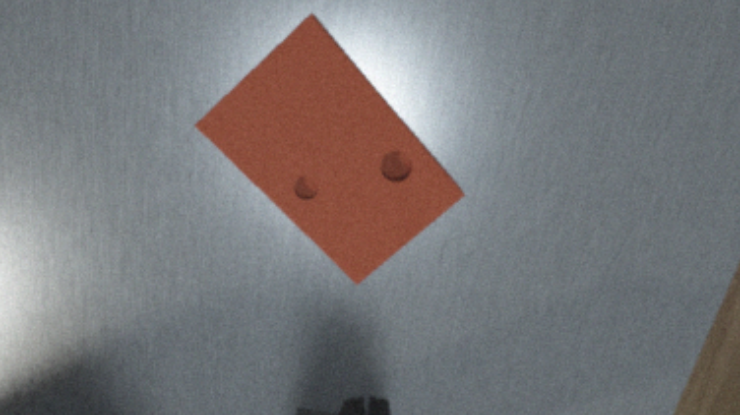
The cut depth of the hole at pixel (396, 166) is 6 mm.
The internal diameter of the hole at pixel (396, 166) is 11 mm.
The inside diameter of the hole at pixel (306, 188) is 8 mm.
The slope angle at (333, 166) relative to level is 0°.
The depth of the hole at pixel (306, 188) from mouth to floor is 3 mm.
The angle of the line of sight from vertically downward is 18°.
